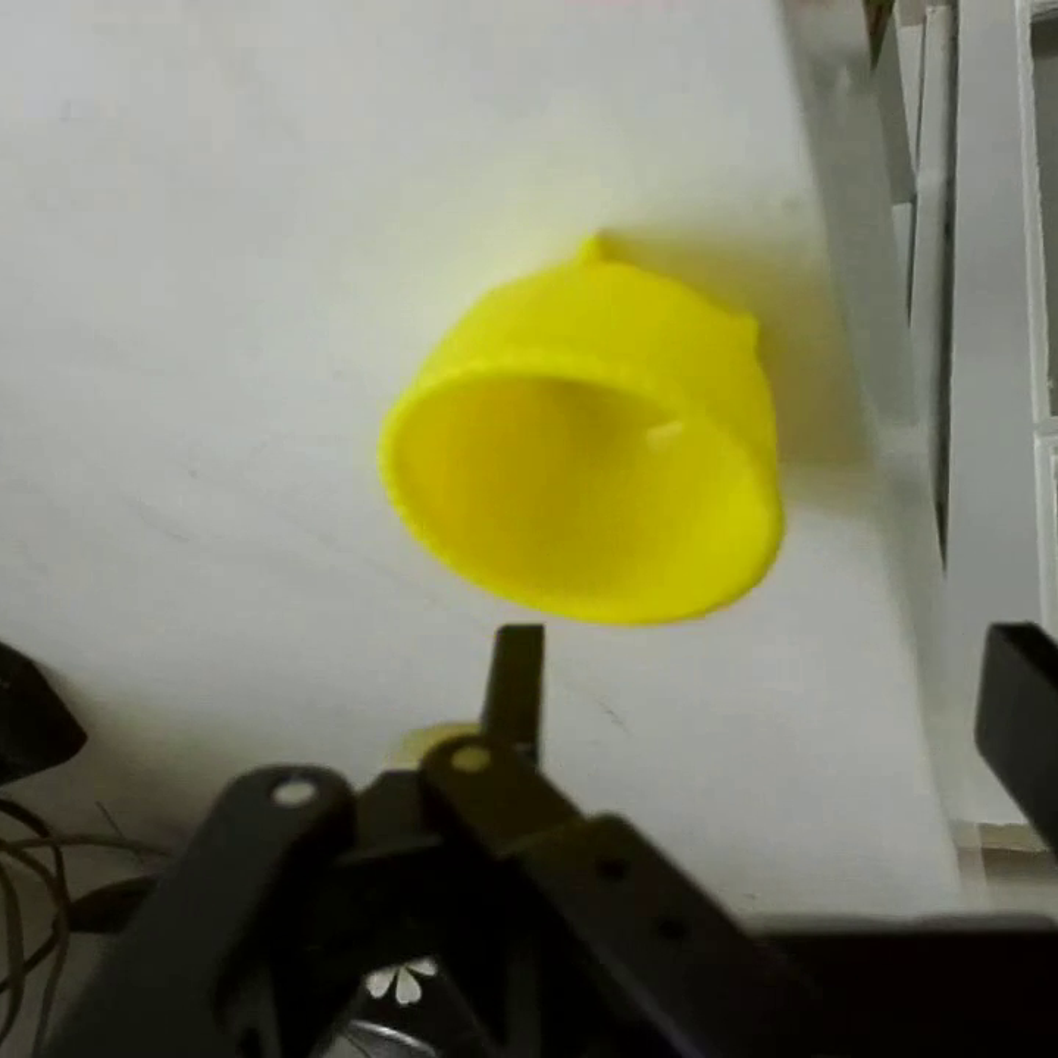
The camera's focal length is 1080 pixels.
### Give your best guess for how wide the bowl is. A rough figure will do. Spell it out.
Fifty-five millimetres.

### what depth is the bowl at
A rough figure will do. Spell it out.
One hundred seventy-nine millimetres.

